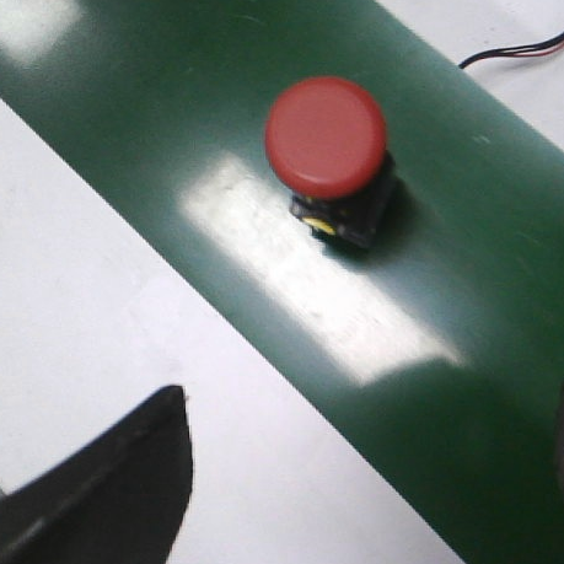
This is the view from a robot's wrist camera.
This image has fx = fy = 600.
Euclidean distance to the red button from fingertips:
107 mm
